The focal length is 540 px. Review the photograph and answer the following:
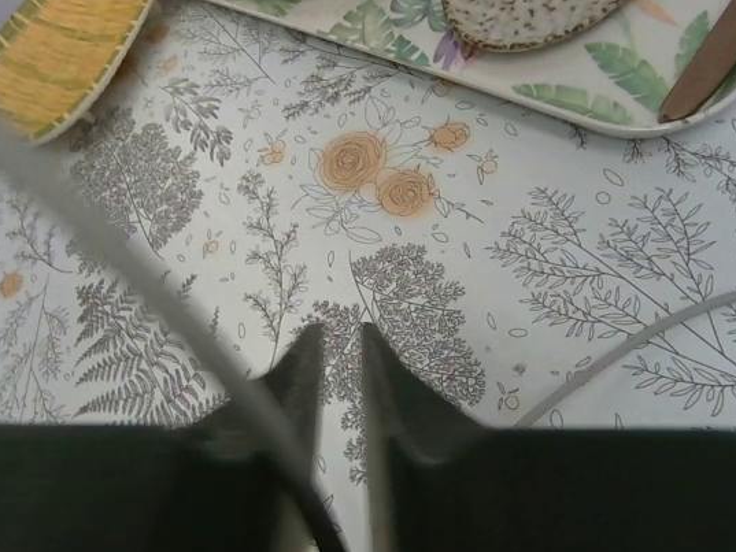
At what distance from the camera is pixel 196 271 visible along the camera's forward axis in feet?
1.00

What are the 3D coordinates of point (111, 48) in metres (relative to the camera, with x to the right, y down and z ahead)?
(-0.202, -0.179, 0.410)

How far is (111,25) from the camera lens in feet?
1.39

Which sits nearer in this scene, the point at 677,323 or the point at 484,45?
the point at 677,323

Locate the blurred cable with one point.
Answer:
(114,248)

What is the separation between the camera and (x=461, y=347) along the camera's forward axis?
0.24 meters

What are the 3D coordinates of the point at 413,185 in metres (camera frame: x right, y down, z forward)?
(0.023, -0.047, 0.279)

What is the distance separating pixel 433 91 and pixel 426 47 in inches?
1.12

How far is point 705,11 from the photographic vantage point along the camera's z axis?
258 mm

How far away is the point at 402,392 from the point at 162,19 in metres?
0.43

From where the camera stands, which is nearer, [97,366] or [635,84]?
[635,84]

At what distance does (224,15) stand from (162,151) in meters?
0.12

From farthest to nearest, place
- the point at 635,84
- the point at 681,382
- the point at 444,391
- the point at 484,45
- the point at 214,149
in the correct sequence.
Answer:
the point at 214,149
the point at 484,45
the point at 635,84
the point at 444,391
the point at 681,382

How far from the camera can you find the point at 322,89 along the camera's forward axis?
32.9 cm

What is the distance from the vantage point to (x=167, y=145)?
357 millimetres

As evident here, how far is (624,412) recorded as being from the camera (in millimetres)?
208

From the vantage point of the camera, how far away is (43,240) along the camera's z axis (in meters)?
0.36

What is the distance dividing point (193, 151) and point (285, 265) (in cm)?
12.0
